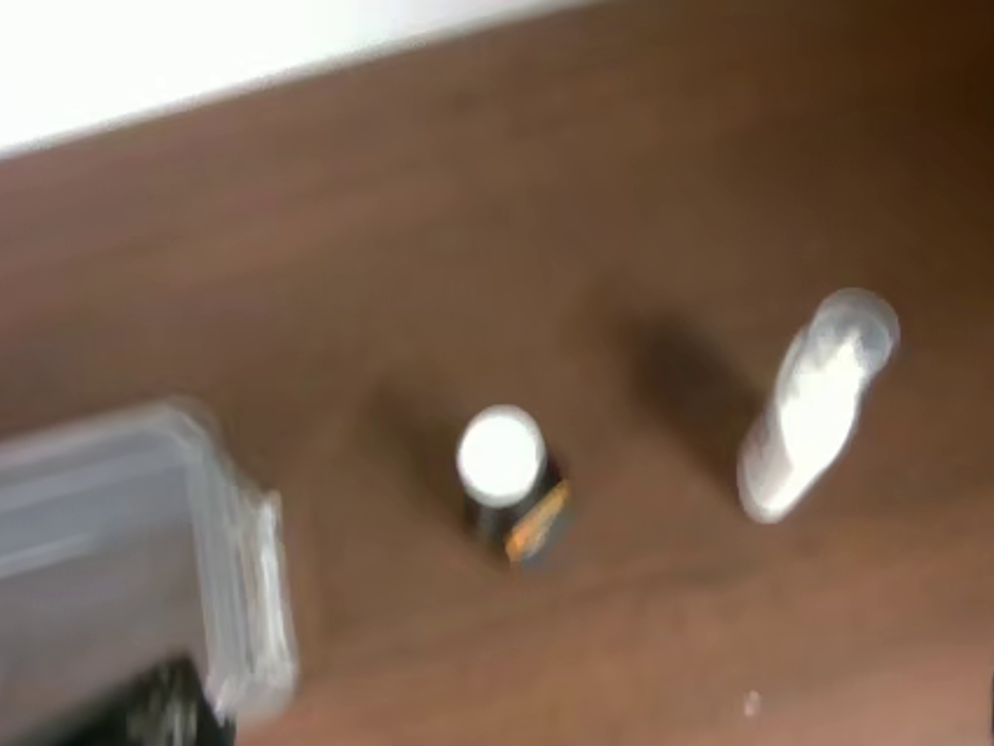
[request] If the photo were rotated 180 degrees, which side of the bottle located at <796, 440> would the white cap located at <499, 454> be on, right or left?
A: left
B: right
[reply] B
[request] If a strip of tape covers one side edge of the picture far enough to hide the bottle located at <796, 440> but not the white cap located at <499, 454>, which edge is it on: left or right?
A: left
B: right
[reply] B
